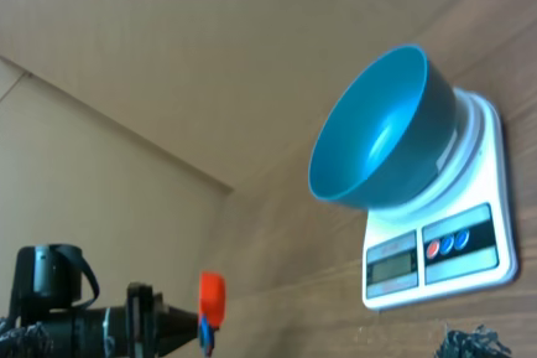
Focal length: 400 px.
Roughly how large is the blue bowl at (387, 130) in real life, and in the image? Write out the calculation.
True size ≈ 15.3 cm
Edge pixels: (358, 207), (418, 47)
Size in the image = sqrt((418 - 358)^2 + (207 - 47)^2) = 171 px
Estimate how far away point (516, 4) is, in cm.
42.9
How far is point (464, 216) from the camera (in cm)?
32.9
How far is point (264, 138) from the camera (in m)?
0.914
